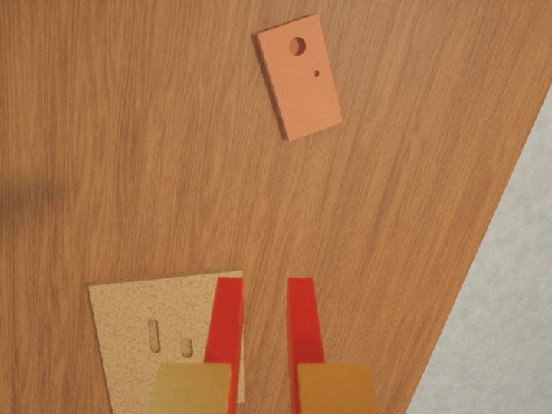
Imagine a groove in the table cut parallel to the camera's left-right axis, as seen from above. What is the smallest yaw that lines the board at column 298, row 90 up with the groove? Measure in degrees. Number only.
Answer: 73
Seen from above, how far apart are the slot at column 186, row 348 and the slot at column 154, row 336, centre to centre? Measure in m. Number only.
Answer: 0.04
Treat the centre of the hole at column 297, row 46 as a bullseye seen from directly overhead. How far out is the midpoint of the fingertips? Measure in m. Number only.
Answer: 0.11
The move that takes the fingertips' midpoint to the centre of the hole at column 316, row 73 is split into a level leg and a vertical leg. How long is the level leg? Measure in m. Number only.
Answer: 0.11
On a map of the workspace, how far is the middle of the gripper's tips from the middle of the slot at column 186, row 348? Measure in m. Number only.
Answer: 0.23
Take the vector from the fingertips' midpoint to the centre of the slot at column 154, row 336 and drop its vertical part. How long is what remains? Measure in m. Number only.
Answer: 0.21
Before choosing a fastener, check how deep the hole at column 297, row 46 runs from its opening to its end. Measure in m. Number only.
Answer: 0.01
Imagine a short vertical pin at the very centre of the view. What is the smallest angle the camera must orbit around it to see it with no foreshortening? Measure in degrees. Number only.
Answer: 63
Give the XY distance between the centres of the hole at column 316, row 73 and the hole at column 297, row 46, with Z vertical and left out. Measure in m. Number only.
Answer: 0.03
